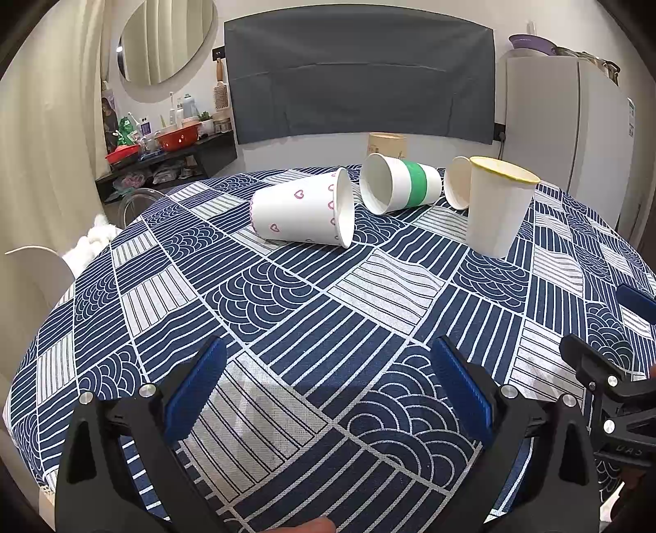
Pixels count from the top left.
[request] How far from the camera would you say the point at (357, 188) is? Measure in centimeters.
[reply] 36.8 centimeters
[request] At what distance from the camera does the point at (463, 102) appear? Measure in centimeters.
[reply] 78.3 centimeters
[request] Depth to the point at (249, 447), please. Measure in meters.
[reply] 0.100 meters
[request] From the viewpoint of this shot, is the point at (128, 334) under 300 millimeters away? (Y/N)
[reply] Y
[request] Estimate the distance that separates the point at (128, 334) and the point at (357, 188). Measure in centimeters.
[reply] 34.8 centimeters
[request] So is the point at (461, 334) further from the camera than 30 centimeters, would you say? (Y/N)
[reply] N
